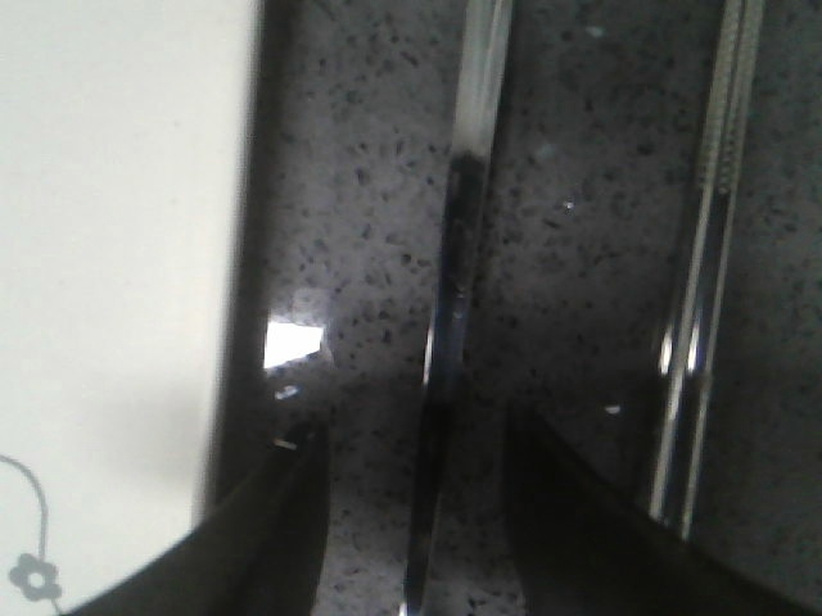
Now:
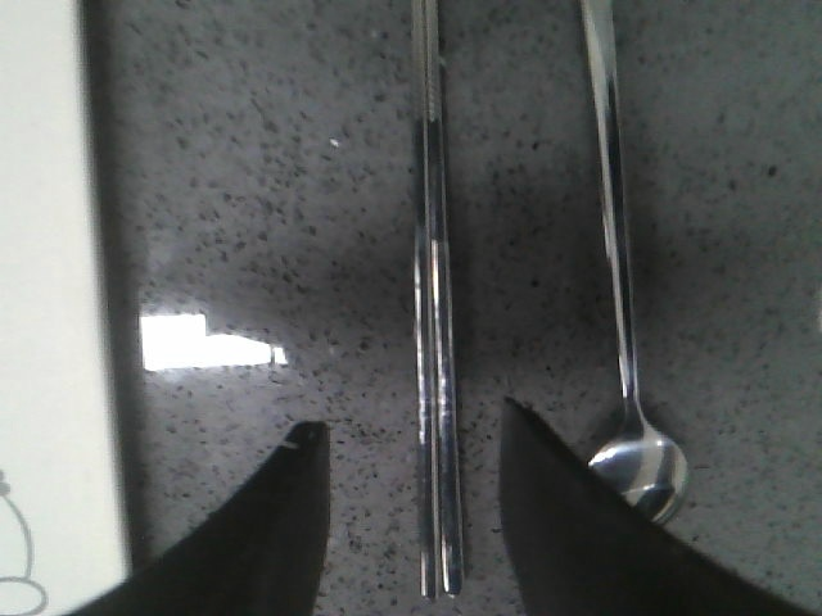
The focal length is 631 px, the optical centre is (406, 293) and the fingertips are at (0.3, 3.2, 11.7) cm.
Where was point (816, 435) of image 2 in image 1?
out of view
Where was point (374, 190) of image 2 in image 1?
[610, 279]
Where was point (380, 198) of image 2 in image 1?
[617, 292]
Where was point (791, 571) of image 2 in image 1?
out of view
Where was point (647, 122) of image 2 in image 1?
out of view
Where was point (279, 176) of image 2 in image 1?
[482, 239]
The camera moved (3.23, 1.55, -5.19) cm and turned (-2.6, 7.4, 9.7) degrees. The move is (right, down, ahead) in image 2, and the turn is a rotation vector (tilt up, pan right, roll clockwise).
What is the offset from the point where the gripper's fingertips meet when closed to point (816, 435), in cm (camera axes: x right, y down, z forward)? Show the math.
Match in image 1: out of view, so can't triangulate
Depth by eye ≈ 21.0 cm
Right of the camera = (x - centre x) · depth / focal length = (816 - 406) · 21.0 / 631 = 13.6 cm
Down from the camera = (y - centre y) · depth / focal length = (435 - 293) · 21.0 / 631 = 4.7 cm
From the fingertips = (right, down, depth) - fingertips = (13.6, 4.7, 21.0) - (0.3, 3.2, 11.7) = (13.3, 1.5, 9.3) cm
Between the fingers? no
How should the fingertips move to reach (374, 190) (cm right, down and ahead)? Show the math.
Match in image 1: (610, 279)
Lens distortion: small
With the camera's turn undone = (610, 279) rotated by (2.6, -7.4, -9.7) degrees = (517, 225)
Disparity in x = 517 - 374 = 143 px
Pixels from centre = 517 - 406 = 111 px
Depth = (focal length · move right - pixels from centre · move ahead) / disparity = (631 · 3.23 - 111 · (-5.19)) / 143 = (2038.13 - (-576.09)) / 143 = 2614.22 / 143 = 18.3 cm
Right of the camera = (x - centre x) · depth / focal length = (374 - 406) · 18.3 / 631 = -0.9 cm
Down from the camera = (y - centre y) · depth / focal length = (190 - 293) · 18.3 / 631 = -3.0 cm
From the fingertips = (right, down, depth) - fingertips = (-0.9, -3.0, 18.3) - (0.3, 3.2, 11.7) = (-1.2, -6.2, 6.6) cm
Between the fingers? no
